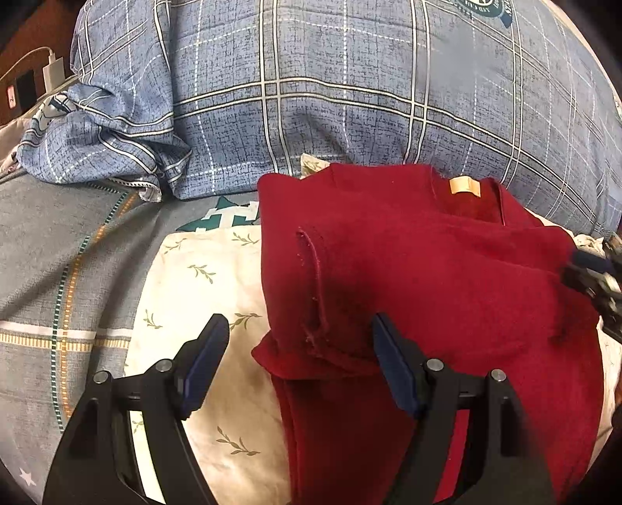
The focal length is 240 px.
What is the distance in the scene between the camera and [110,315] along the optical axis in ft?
0.484

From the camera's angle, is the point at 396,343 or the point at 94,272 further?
the point at 94,272

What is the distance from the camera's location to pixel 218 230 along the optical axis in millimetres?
199

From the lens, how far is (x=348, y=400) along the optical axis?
0.103 m

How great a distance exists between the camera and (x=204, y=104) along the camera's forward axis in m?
0.190

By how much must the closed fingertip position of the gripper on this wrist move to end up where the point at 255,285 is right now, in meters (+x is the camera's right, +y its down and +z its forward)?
(-0.029, -0.014, 0.025)

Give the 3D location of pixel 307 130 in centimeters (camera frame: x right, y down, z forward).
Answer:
(0.7, -11.6, 20.3)

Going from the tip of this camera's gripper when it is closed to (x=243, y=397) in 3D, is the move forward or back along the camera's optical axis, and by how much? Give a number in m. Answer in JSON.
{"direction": "back", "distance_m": 0.020}

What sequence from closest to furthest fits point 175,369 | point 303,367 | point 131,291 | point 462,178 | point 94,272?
point 175,369 → point 303,367 → point 94,272 → point 131,291 → point 462,178

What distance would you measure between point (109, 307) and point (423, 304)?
0.232 meters

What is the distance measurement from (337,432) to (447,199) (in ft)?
0.742

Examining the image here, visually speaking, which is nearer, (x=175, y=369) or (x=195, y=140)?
(x=175, y=369)

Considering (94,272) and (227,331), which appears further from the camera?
(94,272)

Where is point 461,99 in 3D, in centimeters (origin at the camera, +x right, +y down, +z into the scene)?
(16.8, -16.2, 16.7)

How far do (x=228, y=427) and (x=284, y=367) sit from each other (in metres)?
0.049

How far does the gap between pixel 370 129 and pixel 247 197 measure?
5.72 inches

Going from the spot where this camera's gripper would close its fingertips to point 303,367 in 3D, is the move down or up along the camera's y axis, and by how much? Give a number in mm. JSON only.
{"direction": "down", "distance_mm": 20}

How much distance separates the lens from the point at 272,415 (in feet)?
0.340

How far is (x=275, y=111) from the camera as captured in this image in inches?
7.56

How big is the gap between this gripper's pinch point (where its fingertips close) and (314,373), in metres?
0.035

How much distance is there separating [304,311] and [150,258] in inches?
6.25

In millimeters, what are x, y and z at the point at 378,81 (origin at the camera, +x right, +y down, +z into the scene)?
(73, -161, 171)

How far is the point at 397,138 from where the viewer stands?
0.661ft

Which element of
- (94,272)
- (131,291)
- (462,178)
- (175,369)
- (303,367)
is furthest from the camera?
(462,178)

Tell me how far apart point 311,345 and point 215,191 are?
0.199 meters

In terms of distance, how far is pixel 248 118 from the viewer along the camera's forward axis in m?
0.199

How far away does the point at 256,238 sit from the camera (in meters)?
0.188
